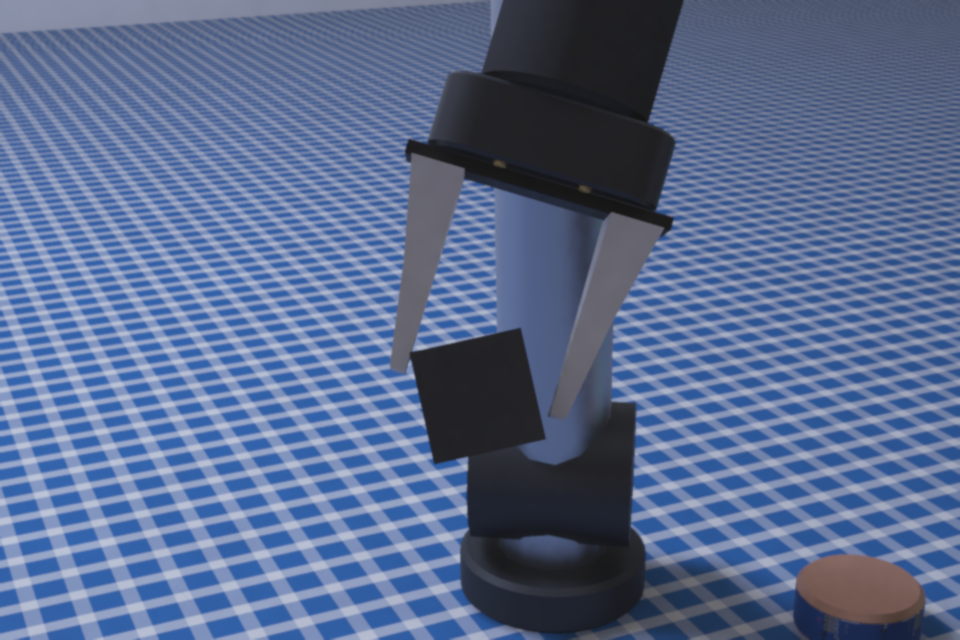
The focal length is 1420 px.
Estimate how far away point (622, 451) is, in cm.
93.5
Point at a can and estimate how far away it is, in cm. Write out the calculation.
Pixel: (857, 600)
Opposite edges: (795, 597), (925, 597)
Size in pixels = 925 - 795 = 130 px
Real size ~ 8.5 cm
Distance = focal length * real size / size in pixels = 1420 * 8.5 / 130 = 92.8 cm
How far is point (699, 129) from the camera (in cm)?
237.7
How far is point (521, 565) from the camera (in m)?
0.977
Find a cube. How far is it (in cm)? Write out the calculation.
Pixel: (477, 396)
Opposite edges: (465, 340), (489, 451)
Size in pixels = sqrt((489 - 465)**2 + (451 - 340)**2) = 114 px
Real size ~ 4.3 cm
Distance = focal length * real size / size in pixels = 1420 * 4.3 / 114 = 53.6 cm
